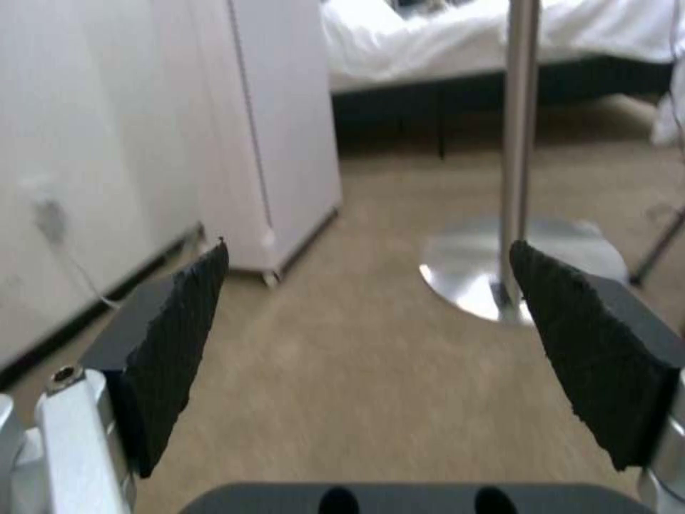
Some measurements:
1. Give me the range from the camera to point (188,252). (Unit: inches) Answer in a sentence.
Point (188,252) is at a depth of 61.1 in.
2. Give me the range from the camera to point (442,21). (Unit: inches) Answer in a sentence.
Point (442,21) is at a depth of 77.4 in.
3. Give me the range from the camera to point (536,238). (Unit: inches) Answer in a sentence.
Point (536,238) is at a depth of 45.6 in.
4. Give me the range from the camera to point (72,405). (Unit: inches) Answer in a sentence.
Point (72,405) is at a depth of 2.5 in.
